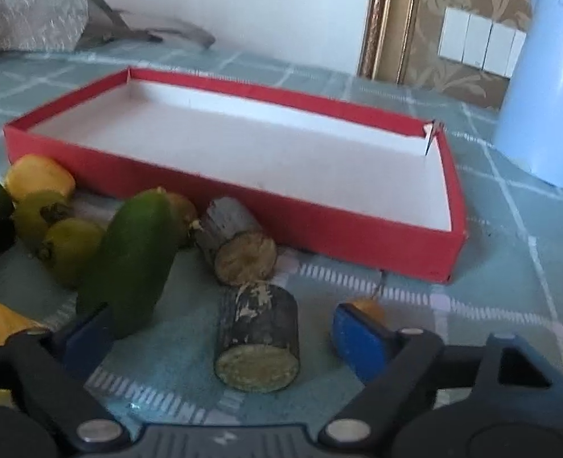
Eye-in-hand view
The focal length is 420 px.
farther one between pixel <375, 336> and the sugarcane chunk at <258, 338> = The sugarcane chunk at <258, 338>.
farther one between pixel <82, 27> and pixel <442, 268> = Pixel <82, 27>.
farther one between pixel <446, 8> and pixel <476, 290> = Pixel <446, 8>.
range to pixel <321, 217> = 226 mm.
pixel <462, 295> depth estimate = 235 mm.
